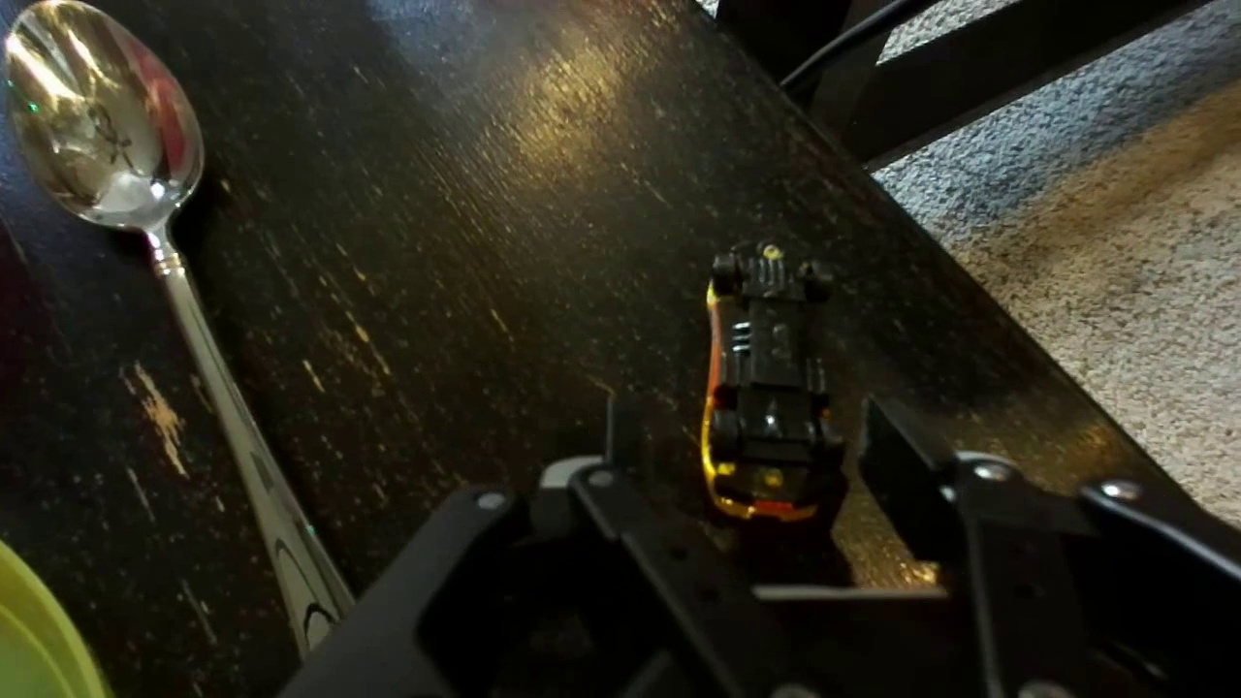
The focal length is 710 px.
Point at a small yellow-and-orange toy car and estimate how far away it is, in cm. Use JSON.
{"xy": [769, 377], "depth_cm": 16.6}
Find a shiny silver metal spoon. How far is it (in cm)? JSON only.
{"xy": [198, 324], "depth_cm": 17.7}
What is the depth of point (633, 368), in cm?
18.9
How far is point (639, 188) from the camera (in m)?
0.212
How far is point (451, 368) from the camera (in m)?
0.186
